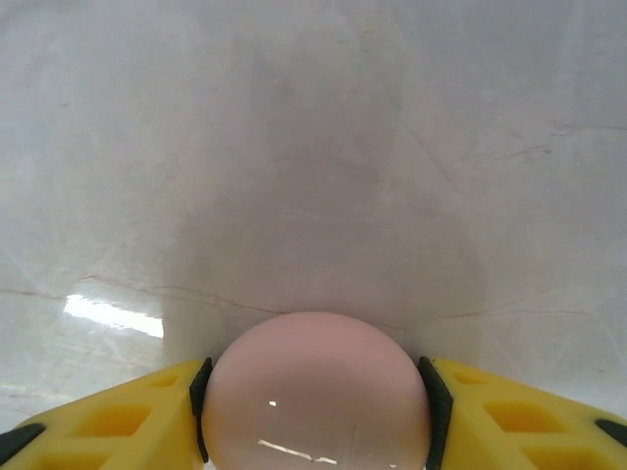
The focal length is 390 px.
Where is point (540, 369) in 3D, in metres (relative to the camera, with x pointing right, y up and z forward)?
(0.056, -0.032, 0.092)

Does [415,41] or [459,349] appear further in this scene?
[459,349]

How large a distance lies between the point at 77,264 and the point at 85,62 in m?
0.043

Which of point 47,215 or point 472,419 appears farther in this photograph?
point 47,215

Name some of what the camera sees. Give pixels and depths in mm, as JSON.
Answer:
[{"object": "pink case", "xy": [315, 392], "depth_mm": 75}]

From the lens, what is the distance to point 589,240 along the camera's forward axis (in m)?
0.081

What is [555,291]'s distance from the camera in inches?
3.36

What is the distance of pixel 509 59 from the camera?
7.0 cm

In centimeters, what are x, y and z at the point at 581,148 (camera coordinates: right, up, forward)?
(5.3, 1.7, 7.5)

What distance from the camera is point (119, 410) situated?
0.229ft

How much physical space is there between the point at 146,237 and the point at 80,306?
26mm

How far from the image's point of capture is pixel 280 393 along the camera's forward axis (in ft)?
0.246

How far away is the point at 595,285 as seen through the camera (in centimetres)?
8.5

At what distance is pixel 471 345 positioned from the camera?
9.1 centimetres

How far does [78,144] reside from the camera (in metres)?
0.077
